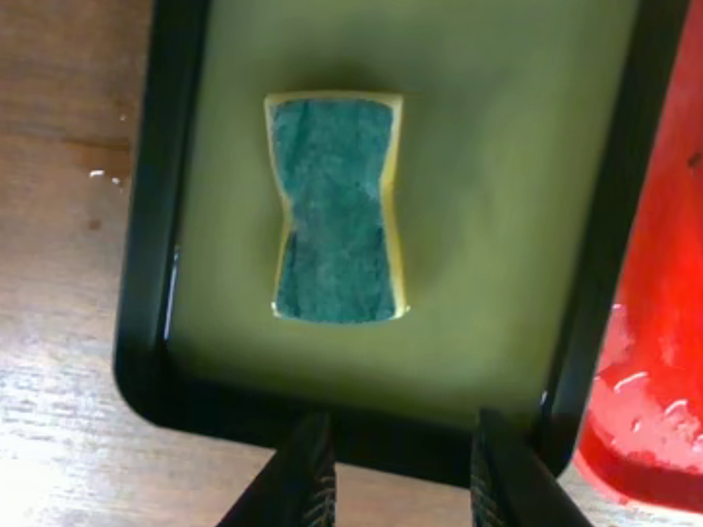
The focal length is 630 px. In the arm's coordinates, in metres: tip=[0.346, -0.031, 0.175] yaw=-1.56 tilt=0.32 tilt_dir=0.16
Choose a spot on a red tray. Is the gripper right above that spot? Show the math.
Red tray: pixel (698, 353)
Going straight down, the gripper lands at: (428, 239)
Error right in the image ≈ 0.120 m
Error up in the image ≈ -0.050 m
Image right, in the arm's axes = (cos(yaw), sin(yaw)) = (cos(-1.56), sin(-1.56)) = (0.011, -1.000)
Image up, in the arm's axes = (-sin(yaw), cos(yaw)) = (1.000, 0.011)
Move = error right × image right + error up × image up = 0.120 × (0.011, -1.000) + (-0.050) × (1.000, 0.011) = (-0.049, -0.121) m
Target = tip + move = (0.346, -0.031) + (-0.049, -0.121) = (0.297, -0.152) m
Length of the move = √((-0.049)² + (-0.121)²) = 0.131 m
Lined up (within 0.02 m)? 0.131 ≥ 0.02, so no
